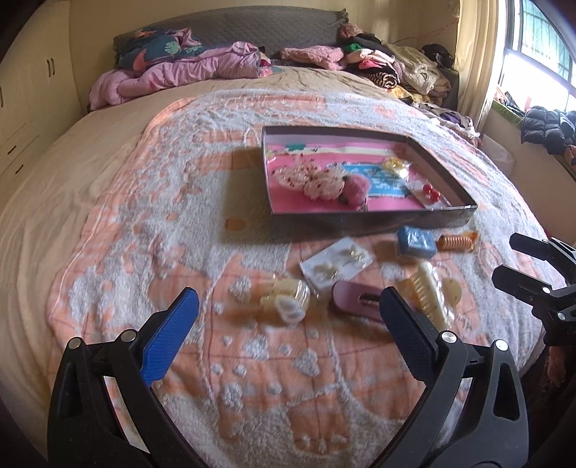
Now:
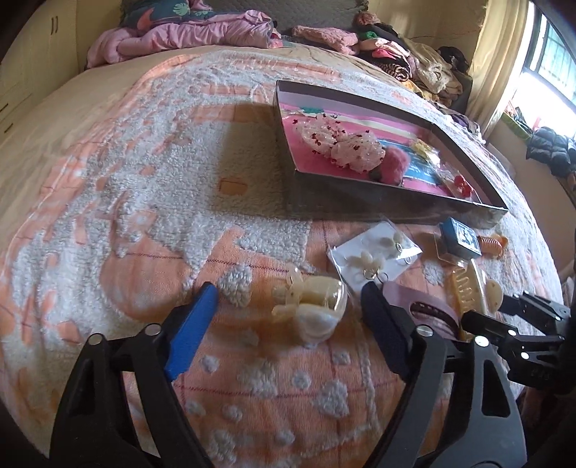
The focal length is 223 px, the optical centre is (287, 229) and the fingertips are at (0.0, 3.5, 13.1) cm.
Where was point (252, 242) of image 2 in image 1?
[250, 262]
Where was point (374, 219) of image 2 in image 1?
[339, 236]
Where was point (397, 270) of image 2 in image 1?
[353, 272]
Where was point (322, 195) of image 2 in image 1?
[296, 225]
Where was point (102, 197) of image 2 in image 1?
[140, 239]
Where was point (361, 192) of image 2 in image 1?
[326, 218]
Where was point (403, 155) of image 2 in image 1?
[363, 181]
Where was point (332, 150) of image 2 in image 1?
[305, 188]
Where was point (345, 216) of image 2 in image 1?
[316, 237]
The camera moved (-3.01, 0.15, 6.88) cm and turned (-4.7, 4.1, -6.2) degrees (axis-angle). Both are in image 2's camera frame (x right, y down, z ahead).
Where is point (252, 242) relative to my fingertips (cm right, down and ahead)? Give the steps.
Same point in image 1: (250, 262)
Lens distortion: small
Corrected for the turn = (250, 262) rotated by (4.7, -4.1, 6.2) degrees = (231, 239)
Parallax in x = 231 - 252 = -21 px
Pixels from centre = 231 - 287 = -56 px
Depth = (focal length × move right - pixels from centre × move ahead) / parallax = (223 × (-3.01) - (-56) × 6.88) / (-21) = (-671.23 - (-385.28)) / (-21) = -285.95 / (-21) = 13.6 cm
Right of the camera = (x - centre x) × depth / focal length = (252 - 287) × 13.6 / 223 = -2.1 cm
Down from the camera = (y - centre y) × depth / focal length = (242 - 229) × 13.6 / 223 = 0.8 cm
From the fingertips = (right, down, depth) - fingertips = (-2.1, 0.8, 13.6) - (0.0, 3.5, 13.1) = (-2.1, -2.7, 0.5) cm
Between the fingers? no
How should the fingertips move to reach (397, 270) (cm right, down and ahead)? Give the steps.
Same point in image 1: (353, 272)
Lens distortion: too large to triangulate
Depth ≈ 13.3 cm
Right of the camera ≈ 7.3 cm
Down from the camera ≈ 2.8 cm
From the fingertips = (right, down, depth) - fingertips = (7.3, 2.8, 13.3) - (0.0, 3.5, 13.1) = (7.3, -0.7, 0.2) cm
Between the fingers? no
